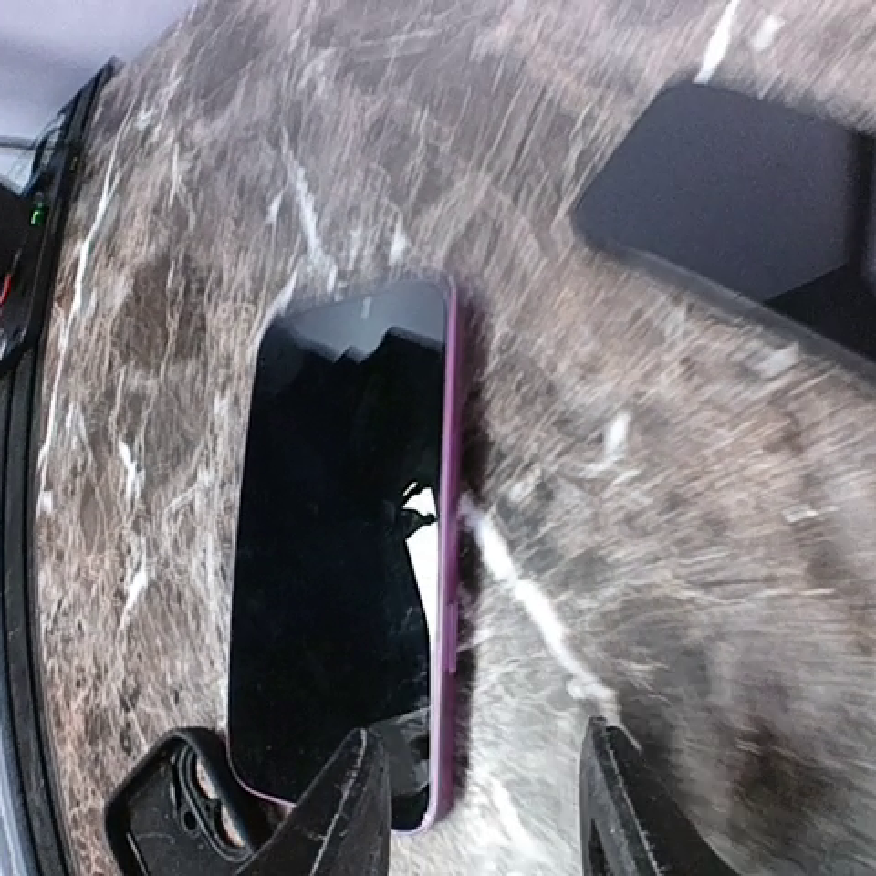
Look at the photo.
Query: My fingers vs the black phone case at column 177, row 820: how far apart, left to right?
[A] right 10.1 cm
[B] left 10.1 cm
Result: B
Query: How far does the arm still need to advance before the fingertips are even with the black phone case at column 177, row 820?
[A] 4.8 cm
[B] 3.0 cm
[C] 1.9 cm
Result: B
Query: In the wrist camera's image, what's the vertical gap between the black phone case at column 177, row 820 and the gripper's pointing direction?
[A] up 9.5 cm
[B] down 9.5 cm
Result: B
